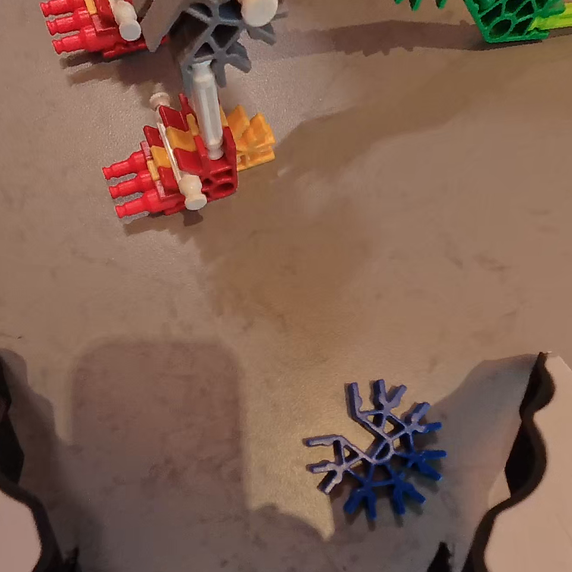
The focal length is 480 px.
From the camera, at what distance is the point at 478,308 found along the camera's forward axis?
0.147 metres

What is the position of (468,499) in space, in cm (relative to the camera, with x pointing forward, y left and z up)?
(12.9, -5.2, -6.3)

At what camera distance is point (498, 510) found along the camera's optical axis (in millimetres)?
73

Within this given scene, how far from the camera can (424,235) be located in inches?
6.07

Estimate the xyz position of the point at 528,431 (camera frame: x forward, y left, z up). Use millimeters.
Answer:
(92, -48, -30)

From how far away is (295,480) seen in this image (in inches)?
5.04

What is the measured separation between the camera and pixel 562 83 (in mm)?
173

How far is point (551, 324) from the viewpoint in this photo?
0.481 feet

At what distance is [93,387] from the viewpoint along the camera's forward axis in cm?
13.4

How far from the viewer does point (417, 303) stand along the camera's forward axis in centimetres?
14.7

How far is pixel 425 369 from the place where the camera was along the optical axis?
141mm
